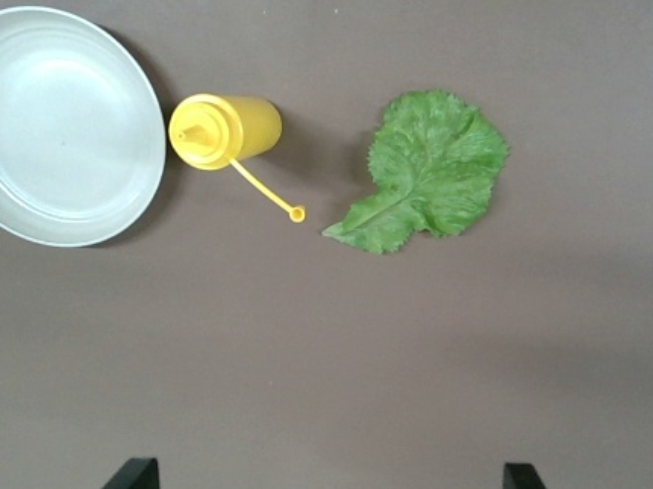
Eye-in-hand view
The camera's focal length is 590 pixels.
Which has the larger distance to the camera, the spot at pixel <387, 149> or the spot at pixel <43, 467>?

The spot at pixel <43, 467> is the more distant one.

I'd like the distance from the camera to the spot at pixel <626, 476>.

Somewhere near 55.7 centimeters.

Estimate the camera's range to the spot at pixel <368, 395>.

56.9 centimeters, roughly.

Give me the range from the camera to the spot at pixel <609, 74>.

Approximately 46.8 centimeters.

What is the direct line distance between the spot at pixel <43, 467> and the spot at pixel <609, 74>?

Estimated: 67.3 centimeters.

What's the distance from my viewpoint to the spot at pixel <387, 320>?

54.7 centimeters from the camera.

